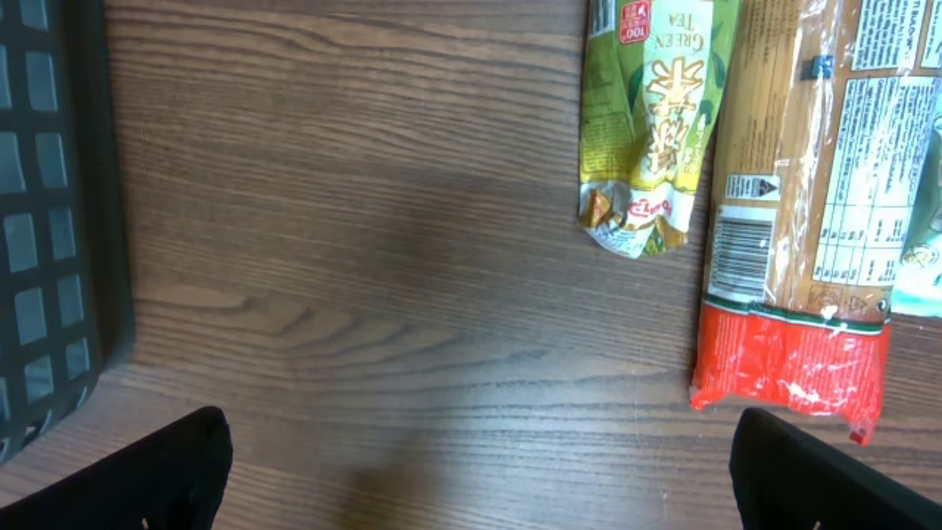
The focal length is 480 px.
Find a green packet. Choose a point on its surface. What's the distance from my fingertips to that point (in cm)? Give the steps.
Where the fingertips would meet: at (468, 436), depth: about 9.5 cm
Green packet: at (658, 41), depth: about 18.6 cm
Forward = object depth - fingertip depth = 18.6 - 9.5 = 9.1 cm
Right of the fingertips: about 7.4 cm
Down from the fingertips: about -12.2 cm
Straight-line distance = sqrt(forward^2 + right^2 + down^2) = sqrt(9.1^2 + 7.4^2 + (-12.2)^2) = 16.9 cm
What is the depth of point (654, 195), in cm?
20.7
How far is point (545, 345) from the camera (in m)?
0.277
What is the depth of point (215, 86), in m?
0.268
